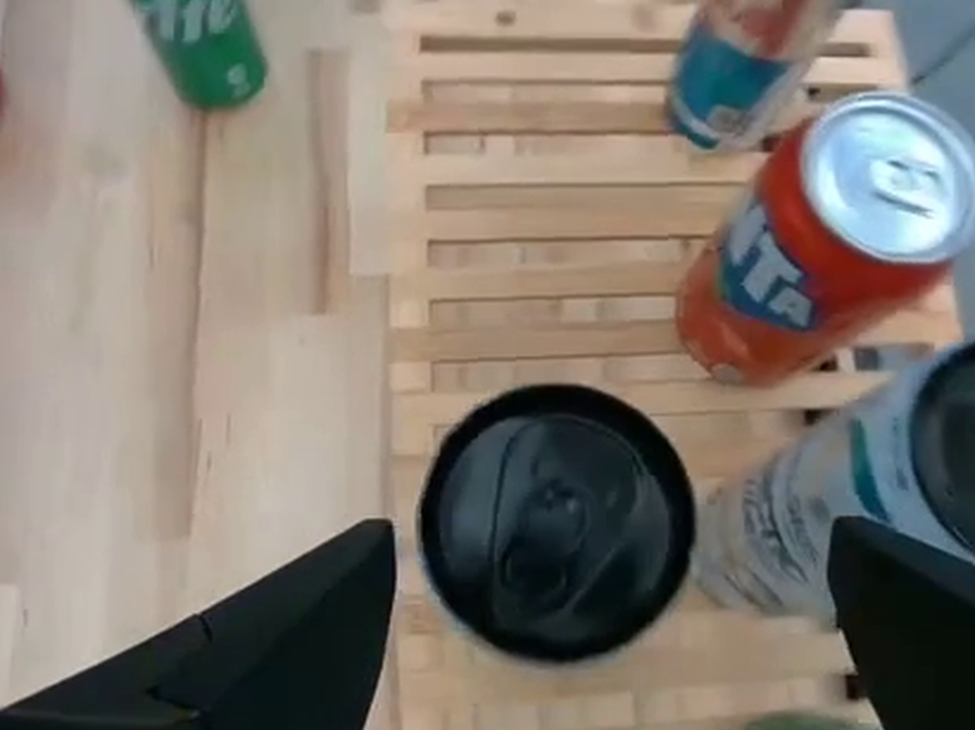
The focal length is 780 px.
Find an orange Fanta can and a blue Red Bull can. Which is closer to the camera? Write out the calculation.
Orange Fanta can: at (857, 217), depth ≈ 21.8 cm
Blue Red Bull can: at (762, 20), depth ≈ 27.8 cm
Compare the depths: 21.8 < 27.8
Closer: orange Fanta can
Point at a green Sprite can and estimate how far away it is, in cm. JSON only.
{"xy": [198, 24], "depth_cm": 44.3}
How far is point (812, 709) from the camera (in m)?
0.30
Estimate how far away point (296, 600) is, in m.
0.08
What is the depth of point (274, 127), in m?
0.52
